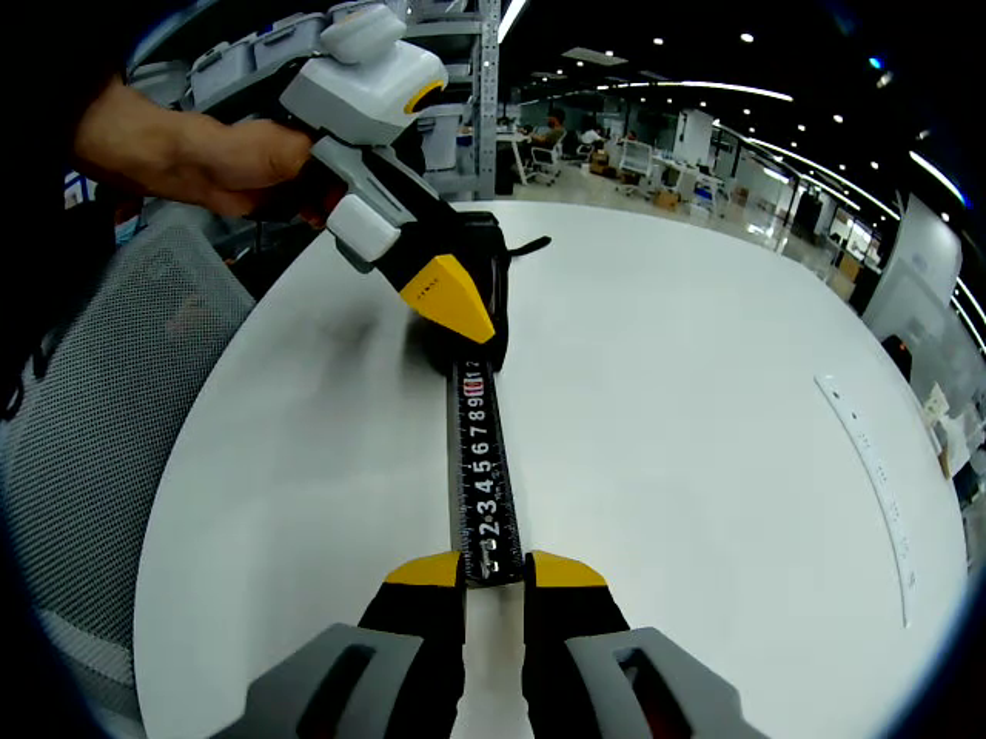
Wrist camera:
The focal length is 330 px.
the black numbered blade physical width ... 2.3cm
